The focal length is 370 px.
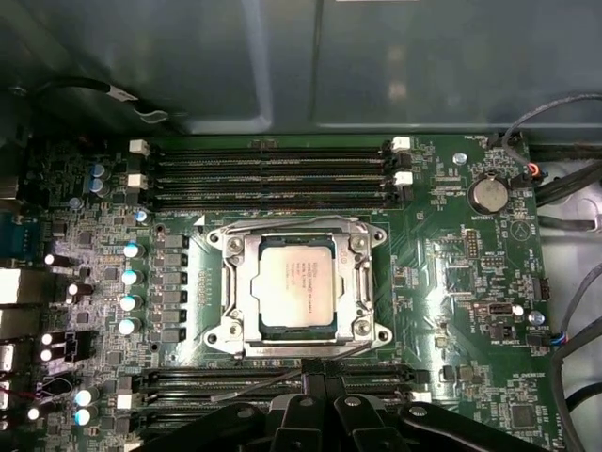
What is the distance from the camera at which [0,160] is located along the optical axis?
0.189 metres

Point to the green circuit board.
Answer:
(451, 273)

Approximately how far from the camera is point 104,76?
0.173 metres

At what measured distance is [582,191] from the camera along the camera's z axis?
0.240 meters

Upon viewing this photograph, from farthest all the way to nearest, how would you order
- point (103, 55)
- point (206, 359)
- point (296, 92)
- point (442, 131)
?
point (442, 131) > point (206, 359) > point (296, 92) > point (103, 55)

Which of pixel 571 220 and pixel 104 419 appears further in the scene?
pixel 571 220

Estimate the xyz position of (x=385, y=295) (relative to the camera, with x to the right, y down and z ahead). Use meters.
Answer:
(0.048, 0.036, 0.210)

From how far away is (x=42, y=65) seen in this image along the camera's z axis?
15.9 centimetres

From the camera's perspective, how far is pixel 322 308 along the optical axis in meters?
0.200

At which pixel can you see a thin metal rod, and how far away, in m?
(263, 384), 0.198 m

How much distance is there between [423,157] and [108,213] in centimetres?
19.0

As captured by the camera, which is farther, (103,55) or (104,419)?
(104,419)

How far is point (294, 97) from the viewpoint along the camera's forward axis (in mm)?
187

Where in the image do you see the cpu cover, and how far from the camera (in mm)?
(359,283), 205 mm

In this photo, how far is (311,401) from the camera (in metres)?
0.112

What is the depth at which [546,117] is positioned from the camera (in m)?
0.212

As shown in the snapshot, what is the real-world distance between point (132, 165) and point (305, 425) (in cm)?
16.4

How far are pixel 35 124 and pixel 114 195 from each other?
2.13 inches

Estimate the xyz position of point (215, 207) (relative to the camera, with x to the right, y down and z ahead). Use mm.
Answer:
(-49, -13, 215)

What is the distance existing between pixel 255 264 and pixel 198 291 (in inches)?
1.44
